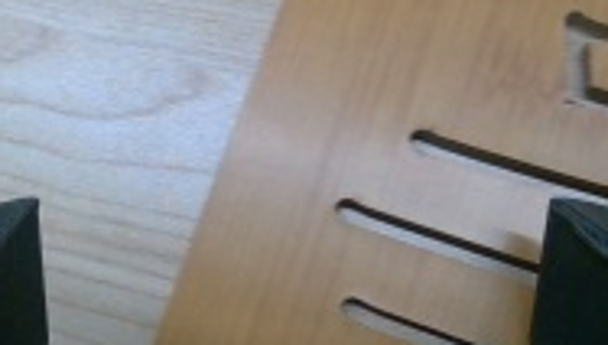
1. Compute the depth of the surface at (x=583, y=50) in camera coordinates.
Maybe 4.9in.
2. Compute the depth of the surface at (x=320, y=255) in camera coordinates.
Maybe 4.8in.
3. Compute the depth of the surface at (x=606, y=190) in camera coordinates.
Maybe 4.7in.
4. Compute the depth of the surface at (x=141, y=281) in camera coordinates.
Maybe 4.8in.
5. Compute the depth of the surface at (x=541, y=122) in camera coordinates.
Maybe 4.8in.
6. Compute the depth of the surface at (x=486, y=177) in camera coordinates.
Maybe 4.8in.
